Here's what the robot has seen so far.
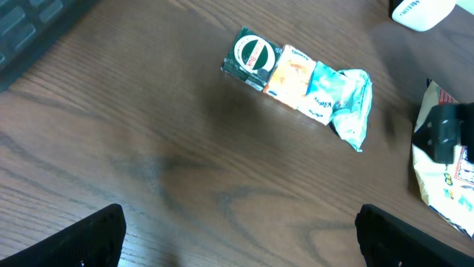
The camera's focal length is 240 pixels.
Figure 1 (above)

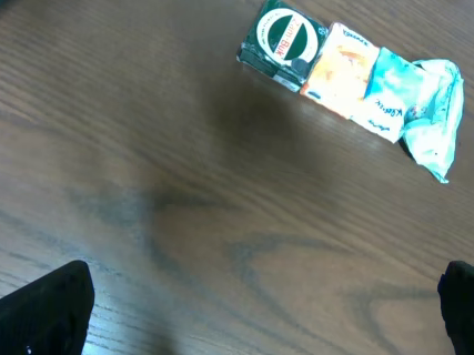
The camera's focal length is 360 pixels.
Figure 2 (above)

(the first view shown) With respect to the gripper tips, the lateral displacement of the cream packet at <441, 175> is 28.7cm to the right.
